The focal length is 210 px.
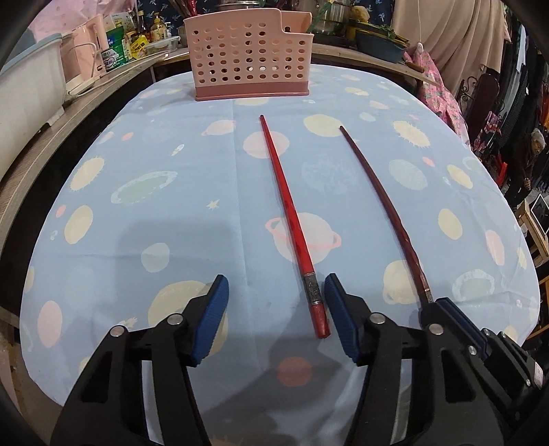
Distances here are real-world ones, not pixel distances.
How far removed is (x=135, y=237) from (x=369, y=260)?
176mm

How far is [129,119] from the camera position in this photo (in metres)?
0.265

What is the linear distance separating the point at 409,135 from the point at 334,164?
0.159m

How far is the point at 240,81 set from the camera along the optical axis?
0.862 feet

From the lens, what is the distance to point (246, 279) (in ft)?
0.415

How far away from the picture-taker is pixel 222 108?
257 mm

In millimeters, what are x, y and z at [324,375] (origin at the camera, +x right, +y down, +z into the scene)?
(27, 85, 92)

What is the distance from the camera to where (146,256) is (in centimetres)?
13.2

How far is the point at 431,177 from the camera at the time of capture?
187mm

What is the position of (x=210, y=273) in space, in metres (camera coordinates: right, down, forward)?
(-0.041, 0.033, 0.128)

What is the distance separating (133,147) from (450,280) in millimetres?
362

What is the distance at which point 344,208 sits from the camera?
0.158 meters

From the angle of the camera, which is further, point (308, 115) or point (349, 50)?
point (349, 50)

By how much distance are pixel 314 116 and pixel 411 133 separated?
0.487 feet

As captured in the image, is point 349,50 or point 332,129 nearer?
point 332,129

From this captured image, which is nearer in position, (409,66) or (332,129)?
(332,129)

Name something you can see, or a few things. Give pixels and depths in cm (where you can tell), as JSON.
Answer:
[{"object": "wooden counter", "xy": [51, 137]}, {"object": "white tub", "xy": [24, 100]}, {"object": "basket", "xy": [249, 58], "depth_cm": 23.6}, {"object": "dark chopstick", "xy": [387, 206], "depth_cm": 16.0}, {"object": "bright red chopstick", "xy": [292, 220], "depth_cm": 14.8}]

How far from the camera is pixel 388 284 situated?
0.123m
